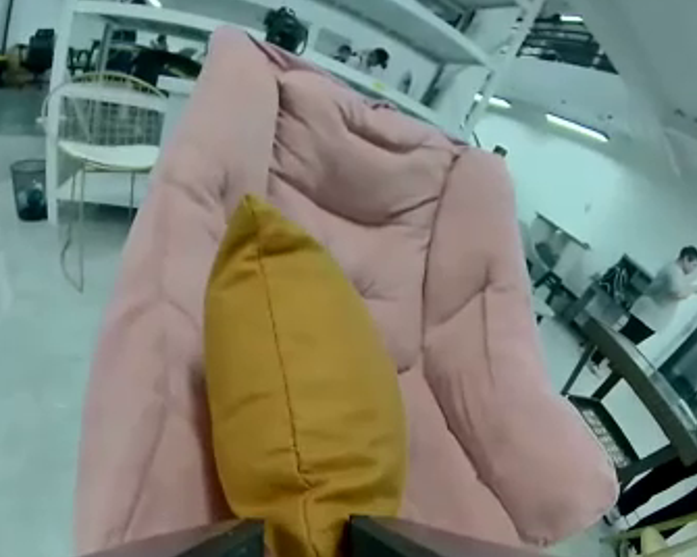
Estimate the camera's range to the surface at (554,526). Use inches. 12.1 in
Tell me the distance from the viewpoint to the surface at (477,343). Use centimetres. 53.5 cm
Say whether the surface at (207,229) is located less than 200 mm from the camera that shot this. no
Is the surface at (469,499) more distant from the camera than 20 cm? yes
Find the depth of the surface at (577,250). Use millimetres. 4261 mm
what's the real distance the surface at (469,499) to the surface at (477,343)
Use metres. 0.263 m
